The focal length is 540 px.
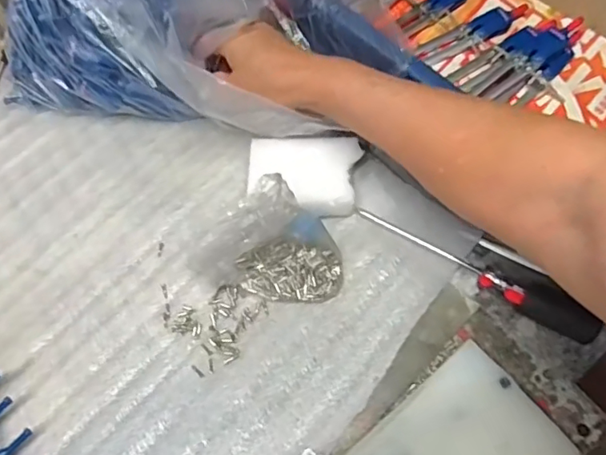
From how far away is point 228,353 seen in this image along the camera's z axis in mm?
366

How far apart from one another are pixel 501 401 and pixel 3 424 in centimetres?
32.0

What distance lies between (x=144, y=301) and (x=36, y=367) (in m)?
0.084

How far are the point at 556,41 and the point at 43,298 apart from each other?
454 millimetres

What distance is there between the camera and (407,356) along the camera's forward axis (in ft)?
1.195

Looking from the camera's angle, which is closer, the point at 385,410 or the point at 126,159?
the point at 385,410

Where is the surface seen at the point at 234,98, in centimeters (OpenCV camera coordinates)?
(-4.8, -8.8, 37.3)

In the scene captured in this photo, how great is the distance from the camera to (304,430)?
34.2cm

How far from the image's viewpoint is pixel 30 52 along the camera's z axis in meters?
0.422

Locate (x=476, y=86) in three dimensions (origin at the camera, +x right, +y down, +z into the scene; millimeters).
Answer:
(144, -117, 463)

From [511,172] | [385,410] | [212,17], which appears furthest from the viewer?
[212,17]

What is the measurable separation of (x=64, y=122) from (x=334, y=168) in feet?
0.779

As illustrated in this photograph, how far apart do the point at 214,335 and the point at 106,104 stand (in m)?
0.208

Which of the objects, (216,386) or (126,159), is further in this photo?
(126,159)

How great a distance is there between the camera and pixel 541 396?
359 millimetres

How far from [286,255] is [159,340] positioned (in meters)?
0.108

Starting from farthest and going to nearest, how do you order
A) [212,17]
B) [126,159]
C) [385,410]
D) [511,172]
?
[126,159], [212,17], [385,410], [511,172]

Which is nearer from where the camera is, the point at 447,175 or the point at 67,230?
the point at 447,175

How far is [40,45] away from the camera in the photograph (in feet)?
1.354

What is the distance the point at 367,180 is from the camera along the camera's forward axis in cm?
43.2

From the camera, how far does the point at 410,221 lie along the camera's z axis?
41.9 cm

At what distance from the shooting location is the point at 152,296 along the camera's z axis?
383 millimetres

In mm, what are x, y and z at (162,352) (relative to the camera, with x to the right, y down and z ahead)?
(-97, 86, 366)
